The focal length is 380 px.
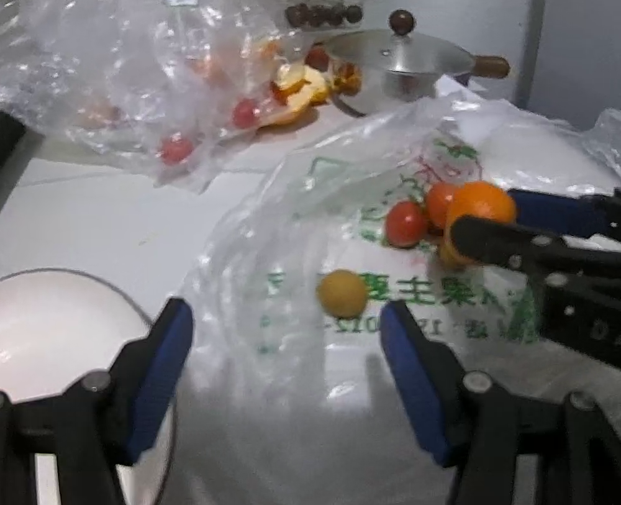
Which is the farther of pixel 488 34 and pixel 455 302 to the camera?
pixel 488 34

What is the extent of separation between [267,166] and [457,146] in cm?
15.7

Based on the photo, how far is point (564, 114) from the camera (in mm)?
483

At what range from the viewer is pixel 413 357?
0.285 ft

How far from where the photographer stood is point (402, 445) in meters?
0.154

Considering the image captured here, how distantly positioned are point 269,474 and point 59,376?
0.119 metres

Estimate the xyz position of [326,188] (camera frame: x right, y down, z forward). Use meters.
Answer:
(0.010, -0.040, 0.237)

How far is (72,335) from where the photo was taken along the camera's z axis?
6.89 inches

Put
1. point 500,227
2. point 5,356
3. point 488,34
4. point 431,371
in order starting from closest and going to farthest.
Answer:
point 431,371, point 500,227, point 5,356, point 488,34

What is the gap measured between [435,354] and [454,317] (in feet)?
0.427

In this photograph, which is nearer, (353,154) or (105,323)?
(105,323)

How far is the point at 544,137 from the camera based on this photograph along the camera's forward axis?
0.221m

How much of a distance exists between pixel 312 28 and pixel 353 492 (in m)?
0.511

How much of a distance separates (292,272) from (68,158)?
0.936 ft

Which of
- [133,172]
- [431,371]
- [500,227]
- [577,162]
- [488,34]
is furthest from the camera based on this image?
[488,34]

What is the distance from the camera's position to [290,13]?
1.464 ft

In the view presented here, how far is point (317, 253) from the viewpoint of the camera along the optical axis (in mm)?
233

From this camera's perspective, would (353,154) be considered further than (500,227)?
Yes

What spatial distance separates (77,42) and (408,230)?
28.3cm

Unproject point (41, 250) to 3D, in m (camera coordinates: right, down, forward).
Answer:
(-0.204, 0.003, 0.237)

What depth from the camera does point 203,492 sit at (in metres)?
0.136

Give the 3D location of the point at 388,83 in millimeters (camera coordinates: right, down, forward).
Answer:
(77, -160, 334)

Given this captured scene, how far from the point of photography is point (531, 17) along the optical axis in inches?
25.38
